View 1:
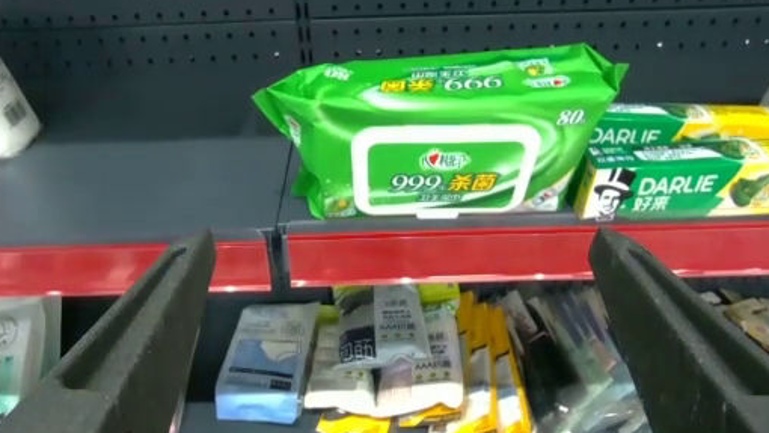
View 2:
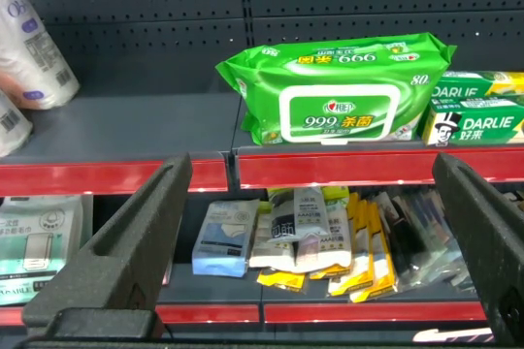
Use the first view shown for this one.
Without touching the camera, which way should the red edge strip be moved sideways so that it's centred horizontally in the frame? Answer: right
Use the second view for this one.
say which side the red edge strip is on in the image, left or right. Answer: left
